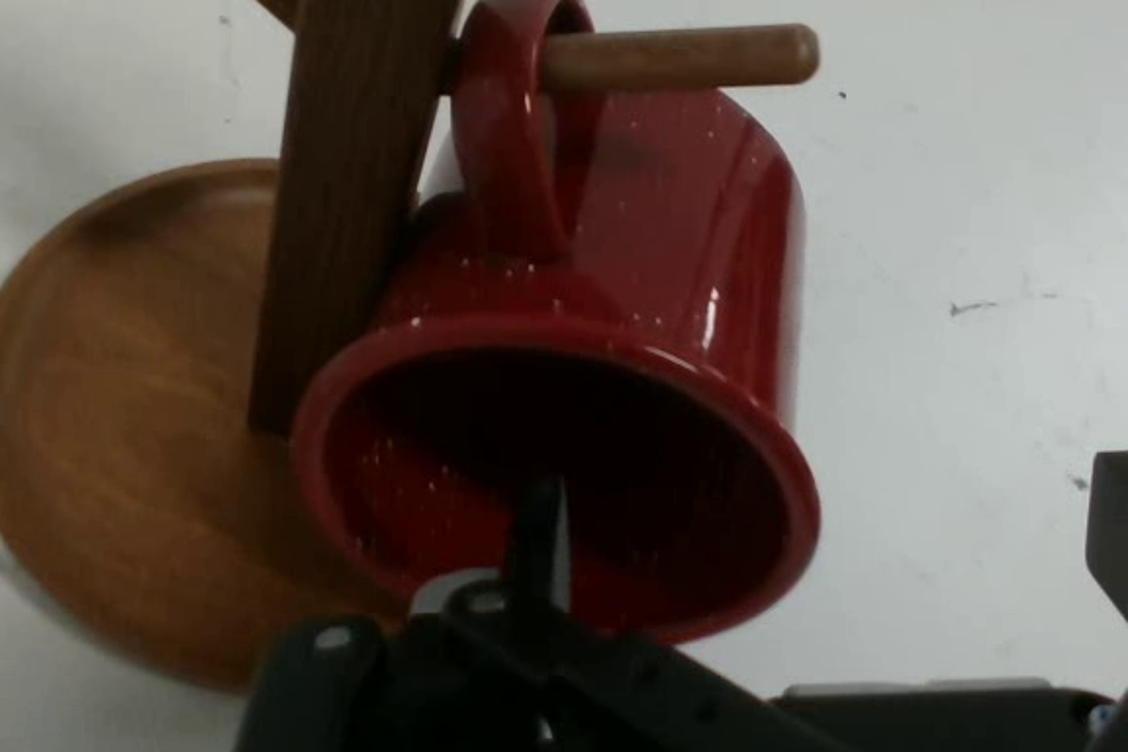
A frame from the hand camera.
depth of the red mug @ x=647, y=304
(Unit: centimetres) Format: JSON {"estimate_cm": 19.9}
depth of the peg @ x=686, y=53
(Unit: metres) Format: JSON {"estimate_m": 0.186}
